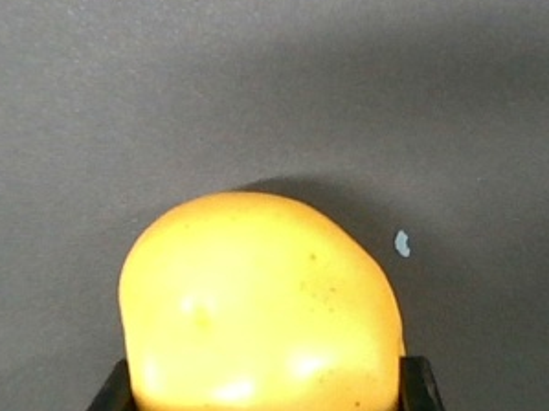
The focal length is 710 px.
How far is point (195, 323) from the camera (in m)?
0.132
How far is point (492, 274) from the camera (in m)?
0.175
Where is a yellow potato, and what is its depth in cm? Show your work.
Location: (263, 331)
Edge pixels: (134, 390), (397, 390)
Apparent span = 397 - 134 = 263 px
True span ≈ 5.1 cm
Distance = focal length * true span / apparent span = 710 * 5.1 / 263 = 13.8 cm
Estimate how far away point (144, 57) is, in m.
0.166
